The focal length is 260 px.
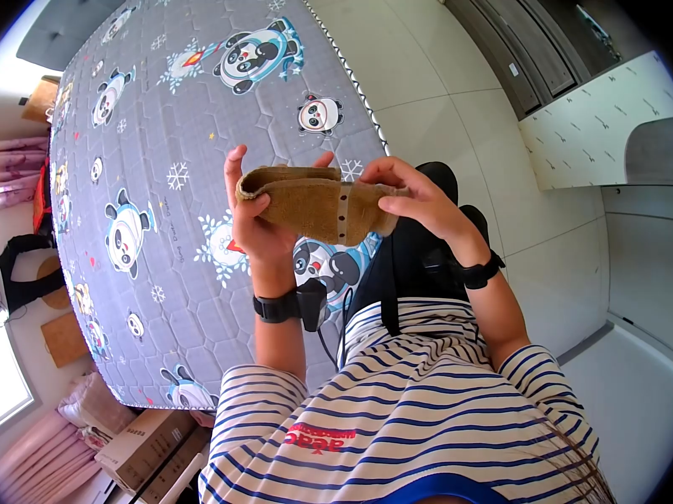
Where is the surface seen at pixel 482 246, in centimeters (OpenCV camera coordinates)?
(18.3, -0.9, 28.7)

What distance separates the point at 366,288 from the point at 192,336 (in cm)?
54.2

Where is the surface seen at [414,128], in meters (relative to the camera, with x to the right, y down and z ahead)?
(0.822, -1.307, 2.413)

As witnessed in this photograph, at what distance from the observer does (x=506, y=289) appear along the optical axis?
11.86 inches

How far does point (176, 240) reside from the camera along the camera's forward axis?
63.0 centimetres

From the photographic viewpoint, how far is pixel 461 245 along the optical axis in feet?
0.941

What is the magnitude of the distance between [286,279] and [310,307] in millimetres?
46

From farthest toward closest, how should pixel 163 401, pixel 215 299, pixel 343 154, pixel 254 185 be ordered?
pixel 163 401, pixel 215 299, pixel 343 154, pixel 254 185

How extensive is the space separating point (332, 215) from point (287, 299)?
0.122m

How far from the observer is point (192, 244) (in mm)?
626

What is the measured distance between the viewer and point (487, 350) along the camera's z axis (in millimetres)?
336

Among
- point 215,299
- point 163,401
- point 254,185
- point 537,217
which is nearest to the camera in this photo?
point 254,185

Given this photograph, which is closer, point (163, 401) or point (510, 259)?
point (163, 401)

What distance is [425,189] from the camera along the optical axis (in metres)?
0.261

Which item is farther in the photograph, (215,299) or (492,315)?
(215,299)

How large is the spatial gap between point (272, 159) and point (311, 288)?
38.9 cm

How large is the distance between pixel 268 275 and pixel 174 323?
1.906 ft

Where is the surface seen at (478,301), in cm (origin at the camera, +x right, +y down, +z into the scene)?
(20.1, 6.7, 32.2)

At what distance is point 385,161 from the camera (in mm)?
263

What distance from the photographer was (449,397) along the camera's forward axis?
198 mm

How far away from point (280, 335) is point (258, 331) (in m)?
0.032

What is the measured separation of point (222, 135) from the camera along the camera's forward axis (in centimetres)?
58.0
